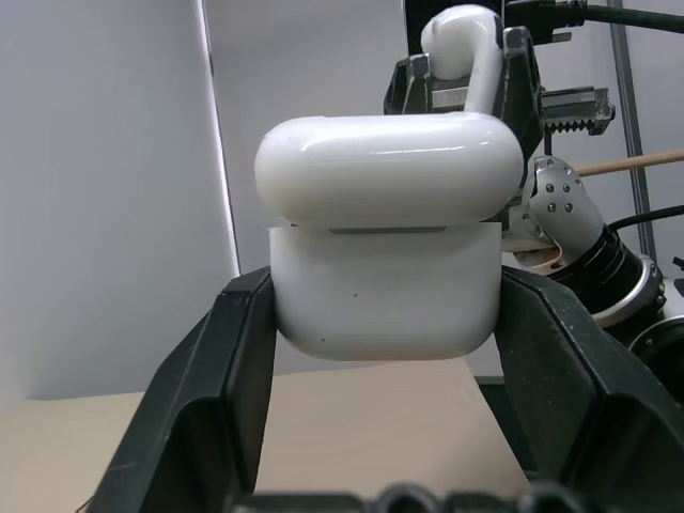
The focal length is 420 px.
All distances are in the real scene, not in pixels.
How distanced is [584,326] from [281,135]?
6.1 cm

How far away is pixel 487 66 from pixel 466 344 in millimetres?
68

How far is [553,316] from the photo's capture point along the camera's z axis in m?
0.071

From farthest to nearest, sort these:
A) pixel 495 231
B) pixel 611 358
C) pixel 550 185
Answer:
pixel 550 185 > pixel 495 231 > pixel 611 358

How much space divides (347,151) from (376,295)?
1.22 inches

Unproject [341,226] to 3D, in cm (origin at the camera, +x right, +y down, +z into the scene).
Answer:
(0.0, -0.6, 8.2)

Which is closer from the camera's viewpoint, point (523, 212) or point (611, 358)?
point (611, 358)

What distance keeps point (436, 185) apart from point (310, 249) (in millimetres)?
29

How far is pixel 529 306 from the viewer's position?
3.12 inches

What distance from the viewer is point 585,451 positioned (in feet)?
0.208

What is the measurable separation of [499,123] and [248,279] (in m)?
0.060

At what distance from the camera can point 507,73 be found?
105mm

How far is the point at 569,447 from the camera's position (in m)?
0.065

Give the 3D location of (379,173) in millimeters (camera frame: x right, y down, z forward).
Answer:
(7, -15, 73)

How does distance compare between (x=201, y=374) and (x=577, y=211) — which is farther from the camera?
(x=577, y=211)

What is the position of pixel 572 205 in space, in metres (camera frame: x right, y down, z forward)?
(0.135, -0.031, 0.243)

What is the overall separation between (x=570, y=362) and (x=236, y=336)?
53mm

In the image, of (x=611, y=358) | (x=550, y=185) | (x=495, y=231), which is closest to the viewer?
(x=611, y=358)

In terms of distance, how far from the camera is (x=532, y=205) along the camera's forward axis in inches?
9.51

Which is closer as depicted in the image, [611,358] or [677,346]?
[611,358]

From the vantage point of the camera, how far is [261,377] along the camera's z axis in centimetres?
7.8

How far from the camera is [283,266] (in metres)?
0.089

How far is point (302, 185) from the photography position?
7.4 cm
